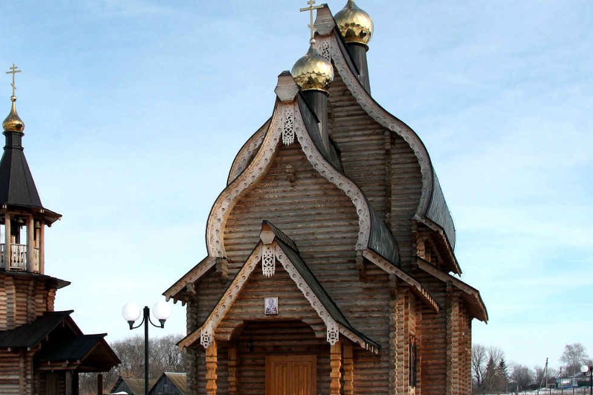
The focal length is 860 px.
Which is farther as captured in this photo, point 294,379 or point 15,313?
point 15,313

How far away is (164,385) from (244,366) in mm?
32029

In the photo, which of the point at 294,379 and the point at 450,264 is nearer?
the point at 294,379

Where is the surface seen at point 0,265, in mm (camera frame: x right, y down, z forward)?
(-8840, 2036, 25483)

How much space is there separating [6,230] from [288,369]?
36.7 ft

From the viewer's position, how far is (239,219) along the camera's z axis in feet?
64.1

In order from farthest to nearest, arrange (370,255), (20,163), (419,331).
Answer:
(20,163) → (419,331) → (370,255)

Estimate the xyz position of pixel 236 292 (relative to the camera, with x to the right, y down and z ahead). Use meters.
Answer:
(-1.22, 1.95, 17.63)

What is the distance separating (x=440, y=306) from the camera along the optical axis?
853 inches

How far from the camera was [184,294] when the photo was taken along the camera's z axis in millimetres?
20004

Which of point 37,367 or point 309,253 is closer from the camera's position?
point 309,253

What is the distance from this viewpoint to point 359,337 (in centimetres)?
1747

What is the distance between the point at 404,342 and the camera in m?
19.2

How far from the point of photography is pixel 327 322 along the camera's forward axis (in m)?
17.1

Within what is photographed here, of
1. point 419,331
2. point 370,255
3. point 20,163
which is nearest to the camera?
point 370,255

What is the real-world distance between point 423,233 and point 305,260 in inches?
144

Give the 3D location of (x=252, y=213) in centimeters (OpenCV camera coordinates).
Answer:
(-100, 36, 1948)

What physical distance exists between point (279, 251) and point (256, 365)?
3.37 meters

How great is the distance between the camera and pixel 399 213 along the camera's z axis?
72.0ft

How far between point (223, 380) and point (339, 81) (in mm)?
8479

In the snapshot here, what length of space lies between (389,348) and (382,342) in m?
0.21

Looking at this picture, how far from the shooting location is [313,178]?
19217mm

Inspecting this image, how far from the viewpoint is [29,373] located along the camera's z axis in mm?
23896
